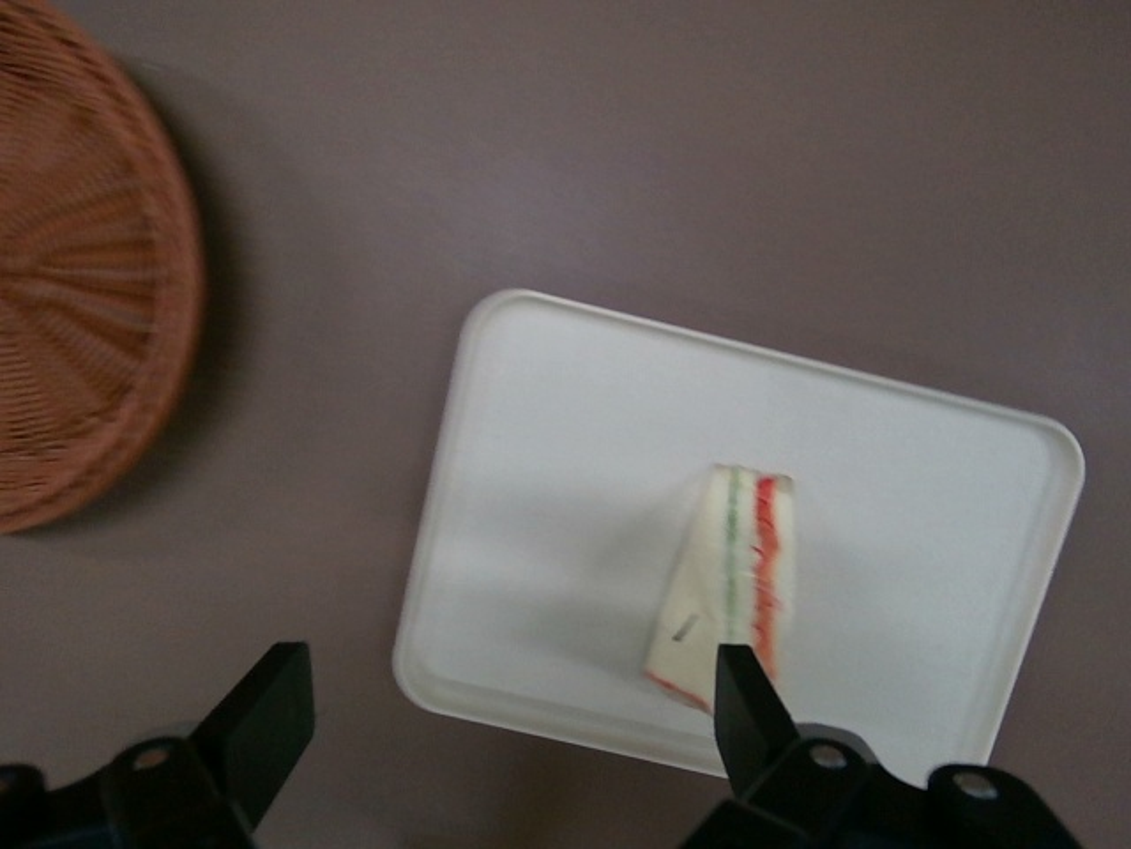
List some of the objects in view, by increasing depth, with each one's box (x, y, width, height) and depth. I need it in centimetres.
- brown wicker basket: [0, 0, 203, 532], 38.9 cm
- white rectangular tray: [394, 292, 689, 492], 41.0 cm

